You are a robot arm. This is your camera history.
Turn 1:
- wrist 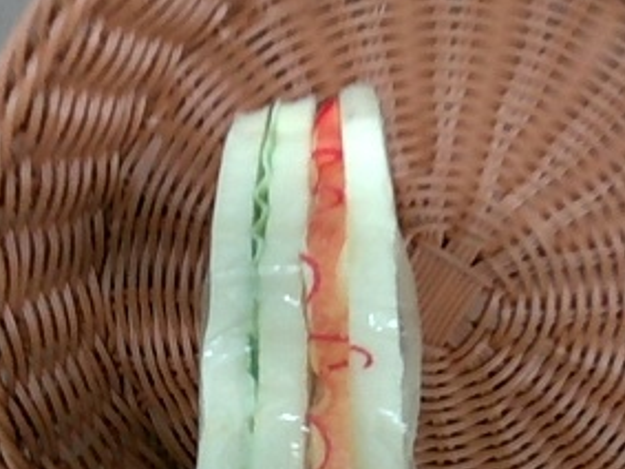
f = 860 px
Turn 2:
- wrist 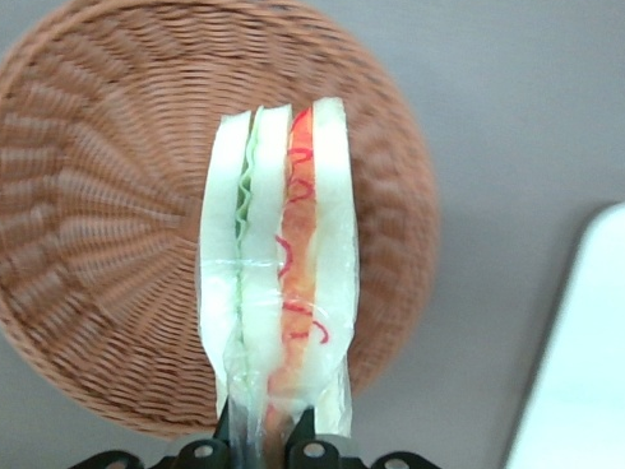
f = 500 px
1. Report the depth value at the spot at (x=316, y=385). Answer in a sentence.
The depth of the spot at (x=316, y=385) is 5.2 in.
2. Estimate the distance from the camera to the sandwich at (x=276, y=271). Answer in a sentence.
From where the picture was taken, the sandwich at (x=276, y=271) is about 5.8 in away.
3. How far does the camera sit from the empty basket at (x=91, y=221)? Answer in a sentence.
The empty basket at (x=91, y=221) is at a depth of 13.7 in.
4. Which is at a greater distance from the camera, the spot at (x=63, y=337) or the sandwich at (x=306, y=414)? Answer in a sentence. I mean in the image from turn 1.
Between the spot at (x=63, y=337) and the sandwich at (x=306, y=414), the object deeper in the scene is the spot at (x=63, y=337).
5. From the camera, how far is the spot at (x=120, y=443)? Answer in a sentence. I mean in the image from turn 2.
Along the camera's viewing axis, the spot at (x=120, y=443) is 15.7 in out.
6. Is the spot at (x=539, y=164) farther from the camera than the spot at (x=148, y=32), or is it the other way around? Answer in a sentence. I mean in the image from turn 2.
Of the two, the spot at (x=539, y=164) and the spot at (x=148, y=32), the farther is the spot at (x=539, y=164).
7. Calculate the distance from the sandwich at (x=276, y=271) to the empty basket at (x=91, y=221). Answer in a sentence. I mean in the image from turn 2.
The segment joining the sandwich at (x=276, y=271) and the empty basket at (x=91, y=221) has a length of 9.8 in.
